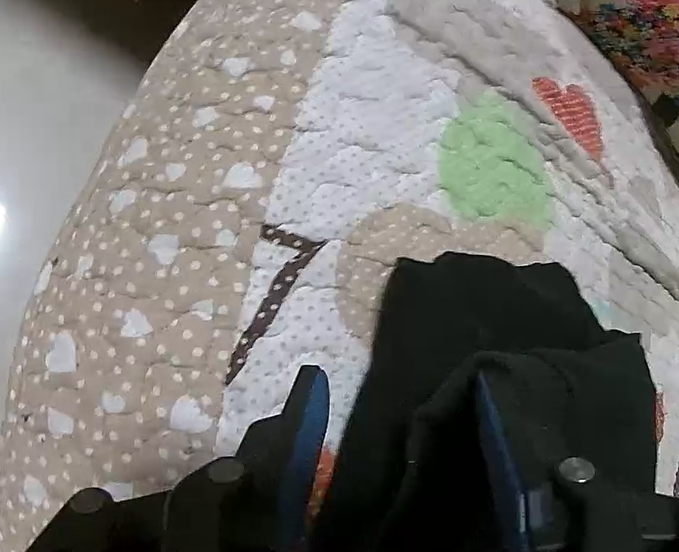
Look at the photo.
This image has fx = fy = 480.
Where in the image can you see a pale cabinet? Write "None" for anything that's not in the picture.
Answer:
None
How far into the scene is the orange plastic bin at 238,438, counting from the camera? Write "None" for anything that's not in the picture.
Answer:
None
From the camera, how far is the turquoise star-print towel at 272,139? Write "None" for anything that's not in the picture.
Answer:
None
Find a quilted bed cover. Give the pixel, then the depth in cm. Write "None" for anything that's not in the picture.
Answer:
218,166, 18.5 centimetres
